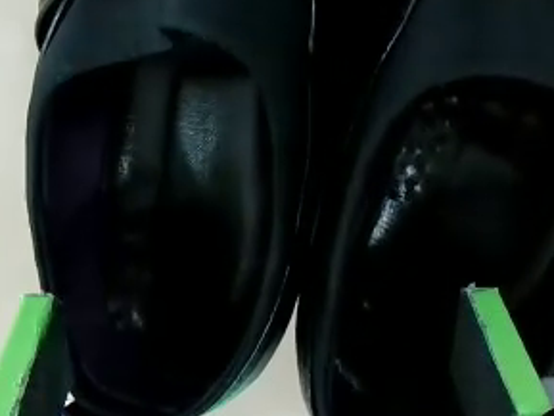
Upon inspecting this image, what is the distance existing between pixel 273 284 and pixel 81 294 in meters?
0.04

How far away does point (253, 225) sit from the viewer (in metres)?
0.13

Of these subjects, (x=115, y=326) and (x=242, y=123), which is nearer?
(x=242, y=123)

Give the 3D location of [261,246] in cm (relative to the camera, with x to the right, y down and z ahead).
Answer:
(-0.3, 0.7, 13.4)

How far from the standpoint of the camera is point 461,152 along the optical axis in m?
0.12

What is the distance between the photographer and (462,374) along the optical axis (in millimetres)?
134

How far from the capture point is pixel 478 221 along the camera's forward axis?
0.13 metres

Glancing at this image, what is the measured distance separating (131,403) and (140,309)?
0.074 feet

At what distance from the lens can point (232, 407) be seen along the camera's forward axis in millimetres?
268

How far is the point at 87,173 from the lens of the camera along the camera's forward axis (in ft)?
0.47

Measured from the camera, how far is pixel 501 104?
118 millimetres

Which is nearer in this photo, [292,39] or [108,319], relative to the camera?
[292,39]

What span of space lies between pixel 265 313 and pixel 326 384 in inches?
0.81

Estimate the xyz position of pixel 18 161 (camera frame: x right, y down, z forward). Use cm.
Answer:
(-9.7, -1.6, 24.9)

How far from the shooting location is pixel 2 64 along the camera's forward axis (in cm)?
23.6

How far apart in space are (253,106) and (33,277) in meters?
0.18

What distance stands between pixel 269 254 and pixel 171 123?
1.25 inches

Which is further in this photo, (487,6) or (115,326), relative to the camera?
(115,326)

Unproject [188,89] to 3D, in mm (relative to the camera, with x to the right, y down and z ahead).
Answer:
(-17, -23, 130)

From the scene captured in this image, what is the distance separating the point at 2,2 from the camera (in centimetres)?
22.7

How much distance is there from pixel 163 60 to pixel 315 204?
1.59 inches
